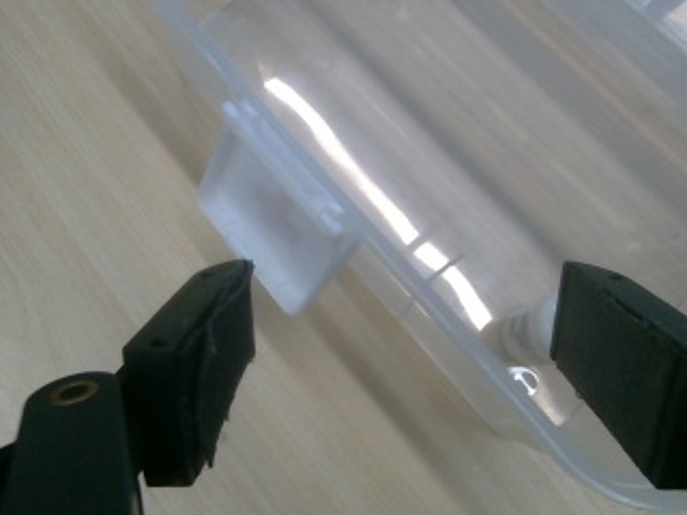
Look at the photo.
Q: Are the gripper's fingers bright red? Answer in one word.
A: No
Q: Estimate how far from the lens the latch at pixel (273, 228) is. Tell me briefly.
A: Roughly 18.7 cm from the viewpoint.
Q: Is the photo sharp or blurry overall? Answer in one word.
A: Blurry
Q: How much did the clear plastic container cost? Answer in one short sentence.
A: The photo can't tell us what the container cost.
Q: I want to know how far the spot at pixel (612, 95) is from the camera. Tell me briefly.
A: The camera is 27.2 cm from the spot at pixel (612, 95).
